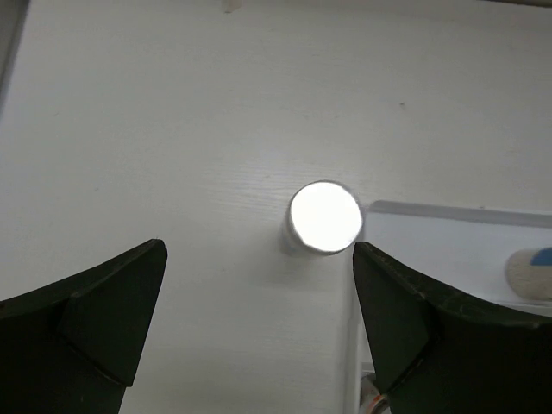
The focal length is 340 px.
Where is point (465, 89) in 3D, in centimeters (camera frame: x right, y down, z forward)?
(25.5, -15.8, 43.7)

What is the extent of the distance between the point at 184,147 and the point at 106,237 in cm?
14.1

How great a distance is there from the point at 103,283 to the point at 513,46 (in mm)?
566

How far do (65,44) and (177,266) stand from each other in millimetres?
329

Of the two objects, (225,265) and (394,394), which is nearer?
(394,394)

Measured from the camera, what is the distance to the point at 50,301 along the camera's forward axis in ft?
0.262

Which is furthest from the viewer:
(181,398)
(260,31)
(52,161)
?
(260,31)

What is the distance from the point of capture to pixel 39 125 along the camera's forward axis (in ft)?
1.380

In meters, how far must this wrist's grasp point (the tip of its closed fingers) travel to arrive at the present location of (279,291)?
0.256

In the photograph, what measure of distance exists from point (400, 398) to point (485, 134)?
0.435 meters

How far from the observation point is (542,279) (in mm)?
343

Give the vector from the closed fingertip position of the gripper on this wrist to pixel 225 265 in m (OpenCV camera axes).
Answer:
(-0.046, 0.048, 0.247)

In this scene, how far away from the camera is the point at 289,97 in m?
0.431

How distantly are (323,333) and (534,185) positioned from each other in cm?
32.0

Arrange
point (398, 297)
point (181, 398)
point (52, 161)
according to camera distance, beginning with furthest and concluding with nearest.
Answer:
point (52, 161) > point (181, 398) > point (398, 297)

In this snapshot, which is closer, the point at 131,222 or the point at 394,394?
the point at 394,394

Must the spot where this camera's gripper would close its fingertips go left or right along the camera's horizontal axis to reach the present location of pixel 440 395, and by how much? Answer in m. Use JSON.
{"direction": "right", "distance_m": 0.044}

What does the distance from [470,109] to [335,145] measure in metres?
0.185

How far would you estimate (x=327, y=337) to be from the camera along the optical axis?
0.386 m

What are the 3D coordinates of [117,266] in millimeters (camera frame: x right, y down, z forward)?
(-49, 18, 109)

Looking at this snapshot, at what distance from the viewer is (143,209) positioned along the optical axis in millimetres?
405

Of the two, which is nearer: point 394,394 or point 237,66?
point 394,394

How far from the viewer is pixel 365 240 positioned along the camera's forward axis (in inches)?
15.77

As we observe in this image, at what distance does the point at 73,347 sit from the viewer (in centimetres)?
8.2

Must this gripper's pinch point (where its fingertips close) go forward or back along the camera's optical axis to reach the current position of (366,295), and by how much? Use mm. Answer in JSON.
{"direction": "back", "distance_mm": 19}

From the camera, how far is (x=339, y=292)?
1.292 feet

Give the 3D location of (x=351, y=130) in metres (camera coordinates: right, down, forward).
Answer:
(0.103, -0.100, 0.426)
